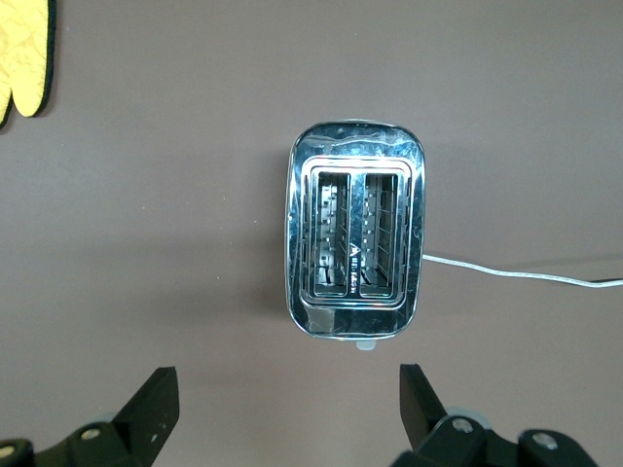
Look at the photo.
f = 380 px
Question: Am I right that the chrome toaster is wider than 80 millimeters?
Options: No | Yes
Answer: Yes

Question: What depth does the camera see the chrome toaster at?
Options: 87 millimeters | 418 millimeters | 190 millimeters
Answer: 418 millimeters

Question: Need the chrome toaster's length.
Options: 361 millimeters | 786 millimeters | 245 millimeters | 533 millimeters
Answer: 245 millimeters

